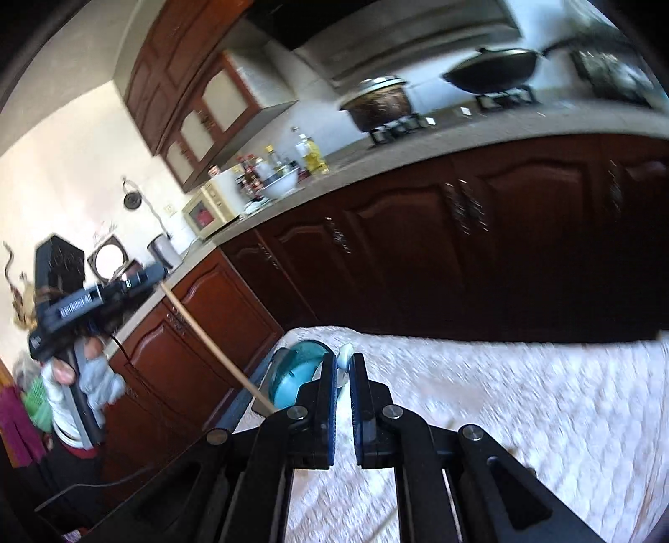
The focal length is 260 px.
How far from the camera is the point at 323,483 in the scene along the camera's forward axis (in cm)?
30.6

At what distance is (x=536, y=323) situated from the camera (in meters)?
0.644

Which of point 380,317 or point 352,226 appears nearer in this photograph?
point 352,226

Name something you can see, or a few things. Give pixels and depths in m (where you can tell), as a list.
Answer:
- pale pink quilted cloth (523, 418): 0.227 m
- chopstick (208, 339)
- pale blue-white utensil handle (345, 355)
- microwave (209, 207): 1.338 m
- teal cup (295, 378)

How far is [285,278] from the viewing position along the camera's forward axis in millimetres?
1158

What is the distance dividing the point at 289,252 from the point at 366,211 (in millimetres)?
411

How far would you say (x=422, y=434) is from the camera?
65 millimetres

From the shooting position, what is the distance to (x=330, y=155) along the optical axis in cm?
118.4

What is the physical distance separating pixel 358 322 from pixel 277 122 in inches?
46.10

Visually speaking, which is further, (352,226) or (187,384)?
(187,384)

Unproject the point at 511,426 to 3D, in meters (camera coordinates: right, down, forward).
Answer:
(0.214, 0.160, 0.233)

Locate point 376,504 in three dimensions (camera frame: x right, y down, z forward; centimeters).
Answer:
(5.0, 26.7, 24.8)

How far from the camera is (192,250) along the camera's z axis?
1387 mm

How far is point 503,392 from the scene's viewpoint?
0.257 meters

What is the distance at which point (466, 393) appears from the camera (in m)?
0.293

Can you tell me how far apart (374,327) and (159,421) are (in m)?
1.193

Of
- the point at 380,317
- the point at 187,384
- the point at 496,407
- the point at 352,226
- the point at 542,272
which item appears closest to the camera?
the point at 496,407

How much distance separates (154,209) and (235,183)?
695mm
